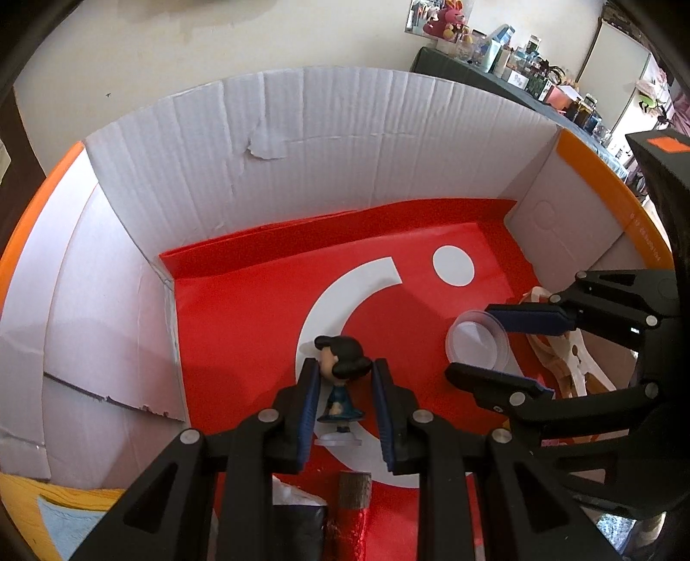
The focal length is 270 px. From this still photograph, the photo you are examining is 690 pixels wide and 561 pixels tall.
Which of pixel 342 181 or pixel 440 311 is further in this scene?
pixel 440 311

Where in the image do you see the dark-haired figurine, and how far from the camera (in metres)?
(341, 380), 0.112 metres

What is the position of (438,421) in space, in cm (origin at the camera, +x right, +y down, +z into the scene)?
(2.9, 3.9, 7.3)

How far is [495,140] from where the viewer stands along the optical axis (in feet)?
0.396

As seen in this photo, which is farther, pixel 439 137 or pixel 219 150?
pixel 439 137

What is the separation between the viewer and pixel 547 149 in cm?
12.7

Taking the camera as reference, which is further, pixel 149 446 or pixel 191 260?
pixel 191 260

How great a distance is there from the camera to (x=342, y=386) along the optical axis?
4.46 inches

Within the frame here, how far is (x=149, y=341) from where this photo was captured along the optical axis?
3.86 inches

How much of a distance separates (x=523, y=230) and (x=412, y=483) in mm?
203

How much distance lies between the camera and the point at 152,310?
4.27 inches

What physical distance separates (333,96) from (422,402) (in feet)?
0.489

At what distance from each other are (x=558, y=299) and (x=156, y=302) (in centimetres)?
22.3

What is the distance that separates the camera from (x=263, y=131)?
0.088m

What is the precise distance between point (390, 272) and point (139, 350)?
142 millimetres

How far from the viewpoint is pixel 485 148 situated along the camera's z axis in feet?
0.414

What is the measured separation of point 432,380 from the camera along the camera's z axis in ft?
0.431

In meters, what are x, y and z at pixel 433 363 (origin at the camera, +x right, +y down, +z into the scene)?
(0.048, 0.036, 0.136)
